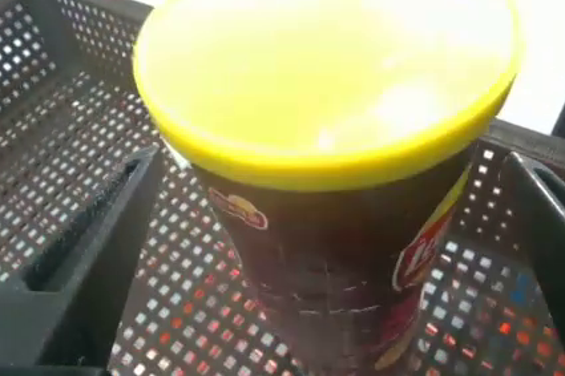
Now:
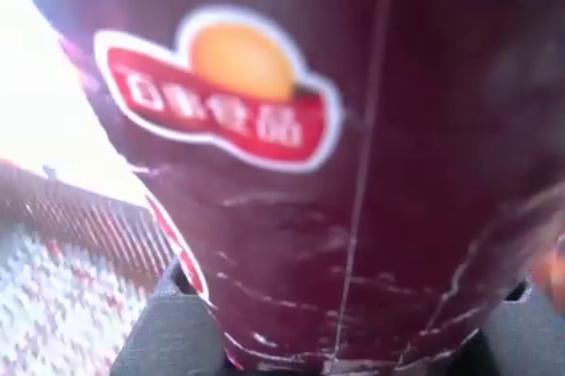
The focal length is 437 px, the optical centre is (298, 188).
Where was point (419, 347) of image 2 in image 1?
on the gripper
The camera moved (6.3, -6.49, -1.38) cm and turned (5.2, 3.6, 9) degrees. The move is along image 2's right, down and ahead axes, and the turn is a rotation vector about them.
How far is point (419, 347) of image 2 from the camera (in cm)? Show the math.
Same point in image 1: it moves with the camera, so can't triangulate
Estimated depth ≈ 6.5 cm
